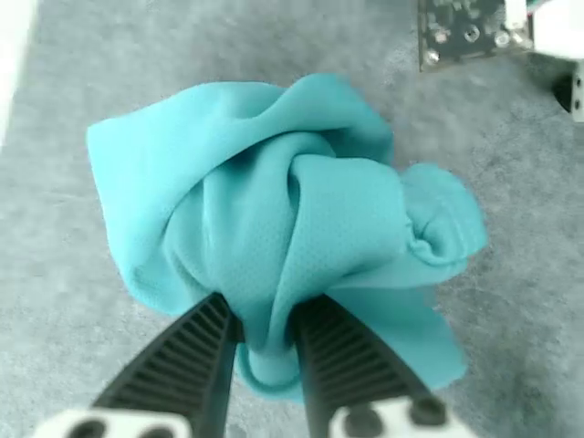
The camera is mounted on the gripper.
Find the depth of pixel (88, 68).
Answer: Approximately 352 mm.
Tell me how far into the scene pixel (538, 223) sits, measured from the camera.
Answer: Around 243 mm.
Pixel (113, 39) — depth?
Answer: Roughly 343 mm from the viewpoint.
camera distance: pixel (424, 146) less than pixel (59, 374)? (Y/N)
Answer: Y
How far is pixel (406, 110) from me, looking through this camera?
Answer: Depth: 265 mm.
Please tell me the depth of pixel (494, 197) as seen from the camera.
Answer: Maybe 250 mm.
